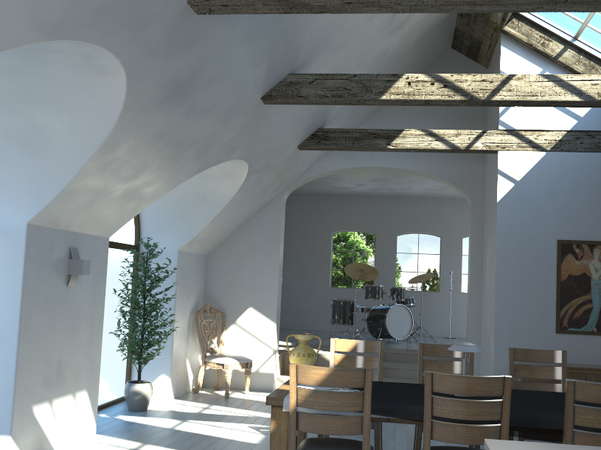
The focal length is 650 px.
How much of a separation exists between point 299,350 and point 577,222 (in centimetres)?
409

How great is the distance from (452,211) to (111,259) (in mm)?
8317

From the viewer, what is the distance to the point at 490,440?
2.46m

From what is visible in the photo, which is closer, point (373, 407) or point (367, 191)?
point (373, 407)

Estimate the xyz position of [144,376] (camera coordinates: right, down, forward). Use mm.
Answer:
(-1880, 1831, 7936)

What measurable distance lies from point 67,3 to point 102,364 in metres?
4.88

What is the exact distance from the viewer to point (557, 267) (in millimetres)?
7188

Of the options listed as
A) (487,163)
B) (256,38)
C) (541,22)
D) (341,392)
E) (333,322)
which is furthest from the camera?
(333,322)

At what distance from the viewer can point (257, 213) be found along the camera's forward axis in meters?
9.13

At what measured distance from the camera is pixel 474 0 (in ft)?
12.1

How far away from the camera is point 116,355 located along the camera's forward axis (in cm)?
761

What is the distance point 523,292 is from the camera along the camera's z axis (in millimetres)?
7230

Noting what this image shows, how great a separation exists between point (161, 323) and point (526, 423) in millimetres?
4665

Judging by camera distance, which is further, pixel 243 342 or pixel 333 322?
pixel 333 322

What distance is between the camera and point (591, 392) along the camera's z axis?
132 inches

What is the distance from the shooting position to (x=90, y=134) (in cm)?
464

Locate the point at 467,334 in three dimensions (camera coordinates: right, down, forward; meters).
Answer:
(2.23, 1.46, 8.64)

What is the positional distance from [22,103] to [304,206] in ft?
32.7

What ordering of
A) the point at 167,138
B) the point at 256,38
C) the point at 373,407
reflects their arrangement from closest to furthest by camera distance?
the point at 373,407, the point at 256,38, the point at 167,138

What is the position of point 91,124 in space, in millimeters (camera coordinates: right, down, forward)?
(-1439, -694, 4589)

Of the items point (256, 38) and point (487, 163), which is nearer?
point (256, 38)

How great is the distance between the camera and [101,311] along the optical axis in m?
6.07

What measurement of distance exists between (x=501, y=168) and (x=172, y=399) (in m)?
4.77
